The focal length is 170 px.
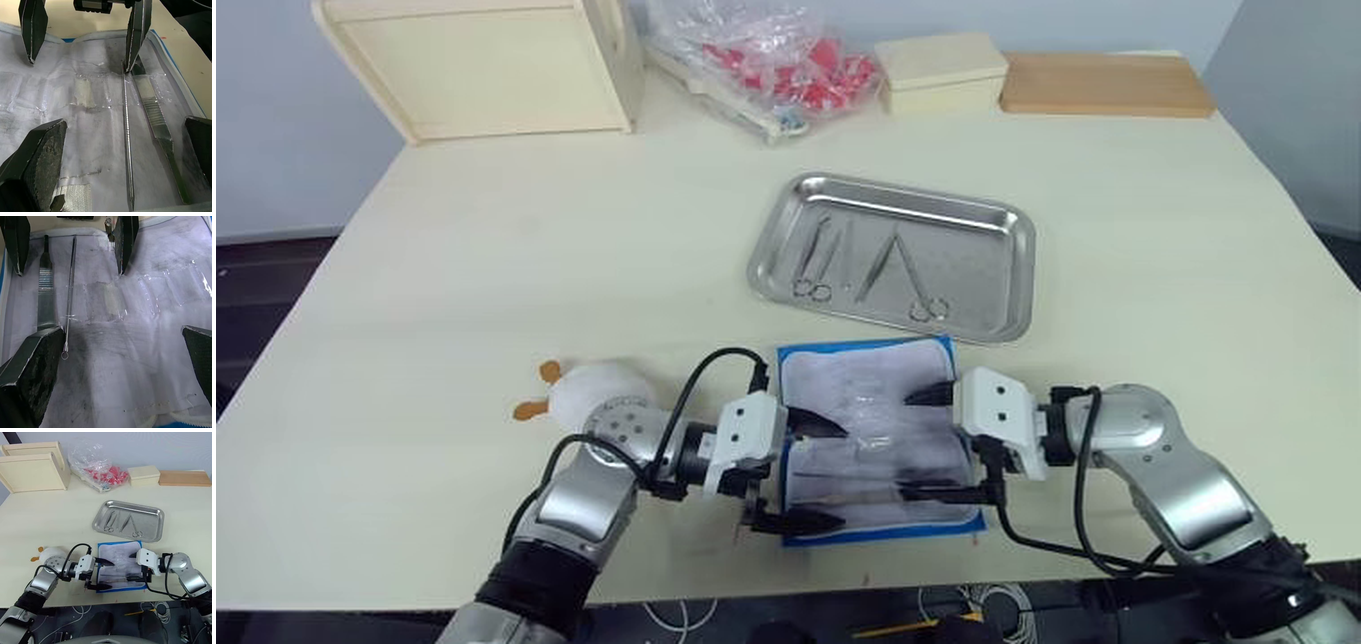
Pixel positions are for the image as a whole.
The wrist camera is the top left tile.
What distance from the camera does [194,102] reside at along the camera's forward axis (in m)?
0.114

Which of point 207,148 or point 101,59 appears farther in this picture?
point 101,59

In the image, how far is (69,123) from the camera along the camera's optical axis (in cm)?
10.3

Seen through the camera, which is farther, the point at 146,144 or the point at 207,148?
the point at 146,144

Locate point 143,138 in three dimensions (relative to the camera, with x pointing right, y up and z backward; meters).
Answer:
(0.021, -0.018, -0.099)

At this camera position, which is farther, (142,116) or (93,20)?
(93,20)

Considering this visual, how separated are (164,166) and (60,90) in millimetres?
81

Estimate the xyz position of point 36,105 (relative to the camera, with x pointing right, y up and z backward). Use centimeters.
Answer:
(-4.3, 0.0, -10.8)

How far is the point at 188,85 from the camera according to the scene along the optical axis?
133 millimetres

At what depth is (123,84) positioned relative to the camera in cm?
12.7

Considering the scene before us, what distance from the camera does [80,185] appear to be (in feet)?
0.267

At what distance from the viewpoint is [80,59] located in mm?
147

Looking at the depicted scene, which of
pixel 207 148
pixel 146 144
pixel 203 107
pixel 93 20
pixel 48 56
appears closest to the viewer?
pixel 207 148

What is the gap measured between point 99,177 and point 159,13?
225 mm

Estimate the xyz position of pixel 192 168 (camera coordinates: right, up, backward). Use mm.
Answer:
(43, -31, -85)

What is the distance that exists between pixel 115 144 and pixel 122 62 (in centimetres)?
7.3

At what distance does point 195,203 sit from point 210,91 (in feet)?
0.278

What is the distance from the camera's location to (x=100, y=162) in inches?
3.50

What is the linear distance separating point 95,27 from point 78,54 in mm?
67

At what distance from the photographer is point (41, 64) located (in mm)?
136

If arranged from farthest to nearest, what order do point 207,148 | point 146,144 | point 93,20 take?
point 93,20, point 146,144, point 207,148

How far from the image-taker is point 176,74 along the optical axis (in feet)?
0.435

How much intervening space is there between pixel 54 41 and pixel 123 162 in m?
0.129
